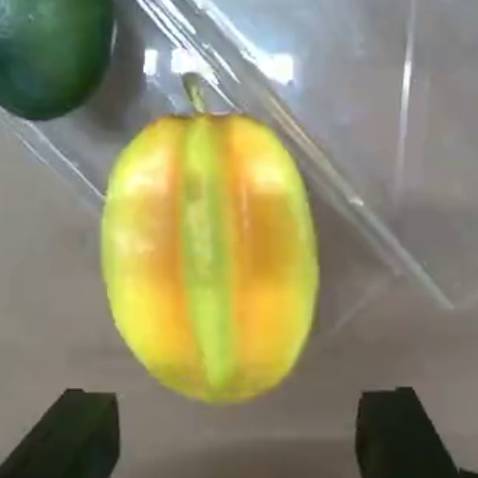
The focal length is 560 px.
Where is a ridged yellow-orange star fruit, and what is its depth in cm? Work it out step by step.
Location: (210, 262)
Edges: (101, 251), (313, 227)
Size in the image = sqrt((313 - 101)^2 + (251 - 227)^2) = 213 px
Actual size ≈ 7.0 cm
Distance from the camera = focal length * actual size / size in the image = 560 * 7.0 / 213 = 18.4 cm
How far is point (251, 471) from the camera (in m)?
0.283
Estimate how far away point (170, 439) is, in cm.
27.9
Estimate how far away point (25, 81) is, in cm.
17.6
